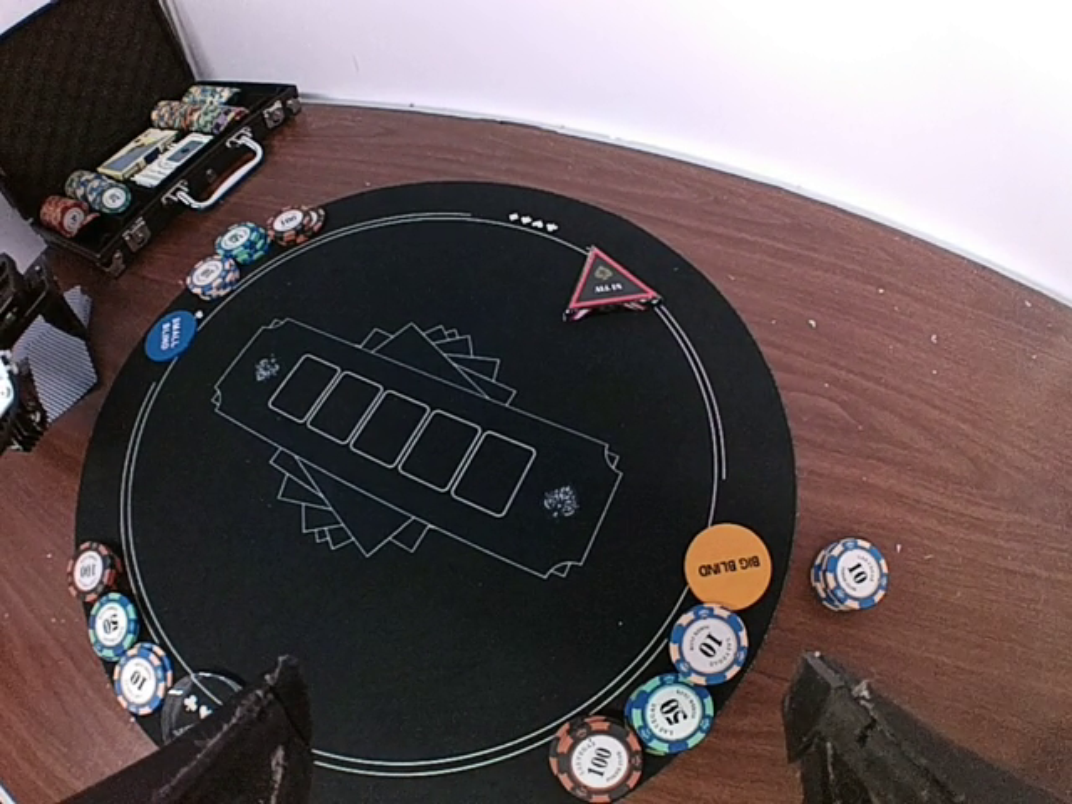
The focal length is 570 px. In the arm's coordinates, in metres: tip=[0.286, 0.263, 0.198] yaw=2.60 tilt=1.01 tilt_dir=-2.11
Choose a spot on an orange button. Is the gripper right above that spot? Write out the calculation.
Orange button: at (727, 560)
Spot straight below the gripper: (558, 724)
Error right in the image: about 0.092 m
Error up in the image: about 0.081 m
Image right, in the arm's axes = (cos(yaw), sin(yaw)) = (cos(2.60), sin(2.60)) = (-0.857, 0.516)
Image up, in the arm's axes = (-sin(yaw), cos(yaw)) = (-0.516, -0.857)
Move = error right * image right + error up * image up = 0.092 * (-0.857, 0.516) + 0.081 * (-0.516, -0.857) = (-0.121, -0.022) m
Target = tip + move = (0.286, 0.263) + (-0.121, -0.022) = (0.165, 0.241) m
Distance to move = sqrt((-0.121)^2 + (-0.022)^2) = 0.123 m
Lined up (within 0.02 m)? 0.123 >= 0.02, so no
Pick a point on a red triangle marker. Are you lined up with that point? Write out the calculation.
Red triangle marker: at (608, 285)
Spot straight below the gripper: (558, 724)
Error right in the image: about 0.039 m
Error up in the image: about 0.270 m
Image right, in the arm's axes = (cos(yaw), sin(yaw)) = (cos(2.60), sin(2.60)) = (-0.857, 0.516)
Image up, in the arm's axes = (-sin(yaw), cos(yaw)) = (-0.516, -0.857)
Move = error right * image right + error up * image up = 0.039 * (-0.857, 0.516) + 0.270 * (-0.516, -0.857) = (-0.173, -0.211) m
Target = tip + move = (0.286, 0.263) + (-0.173, -0.211) = (0.113, 0.052) m
Distance to move = sqrt((-0.173)^2 + (-0.211)^2) = 0.273 m
Lined up (within 0.02 m)? 0.273 >= 0.02, so no
